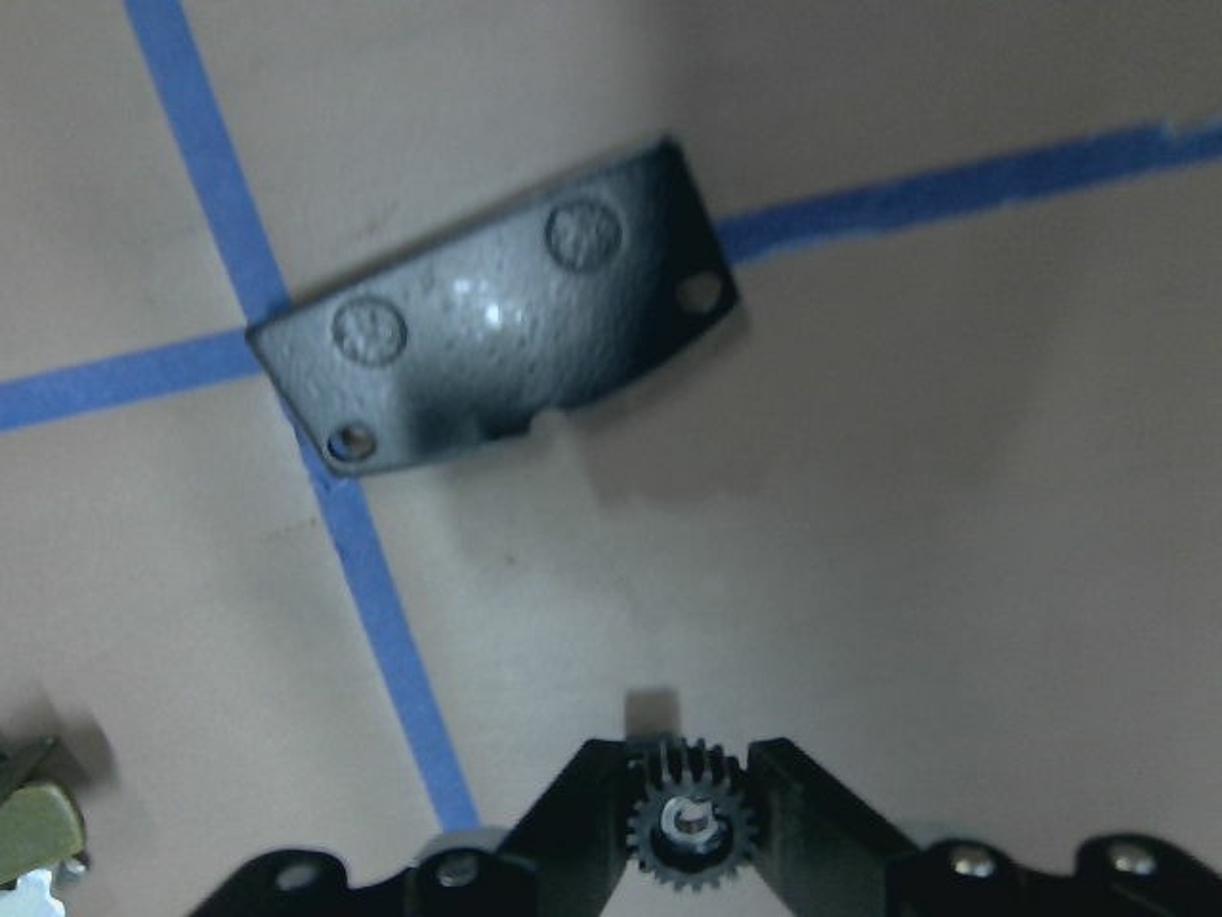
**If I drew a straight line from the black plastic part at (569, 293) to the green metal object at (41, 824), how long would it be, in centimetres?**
It's about 16.9cm.

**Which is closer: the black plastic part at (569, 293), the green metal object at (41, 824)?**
Looks like the black plastic part.

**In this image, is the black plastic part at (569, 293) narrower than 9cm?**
Yep.

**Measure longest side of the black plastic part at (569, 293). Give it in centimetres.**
Estimated 8.9cm.

